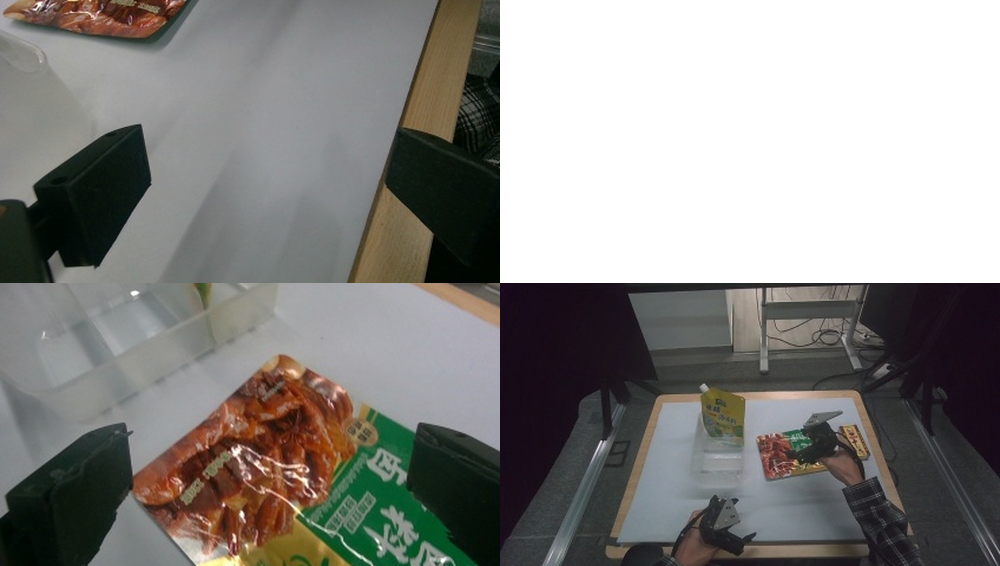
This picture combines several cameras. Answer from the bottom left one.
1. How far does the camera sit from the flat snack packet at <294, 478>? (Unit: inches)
7.4 in.
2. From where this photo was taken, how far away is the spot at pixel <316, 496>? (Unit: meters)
0.183 m.
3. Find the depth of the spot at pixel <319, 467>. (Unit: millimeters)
192 mm.
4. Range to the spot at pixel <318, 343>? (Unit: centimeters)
26.9 cm.
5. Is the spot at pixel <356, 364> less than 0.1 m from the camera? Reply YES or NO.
NO.
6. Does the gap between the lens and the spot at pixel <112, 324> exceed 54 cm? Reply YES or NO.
NO.
